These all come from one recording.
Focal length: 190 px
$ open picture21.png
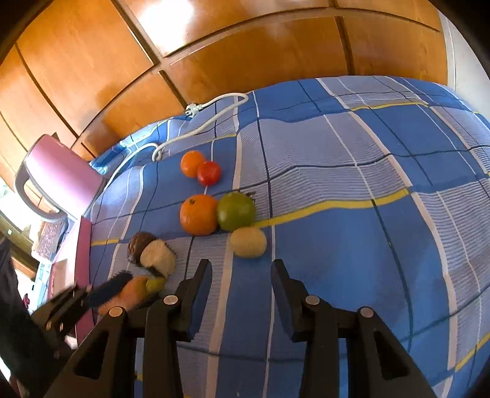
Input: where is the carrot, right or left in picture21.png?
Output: left
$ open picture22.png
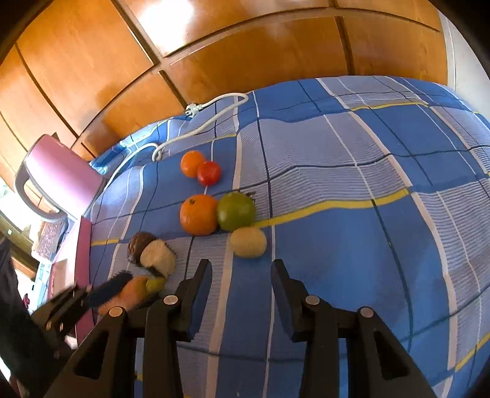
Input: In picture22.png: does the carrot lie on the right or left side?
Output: left
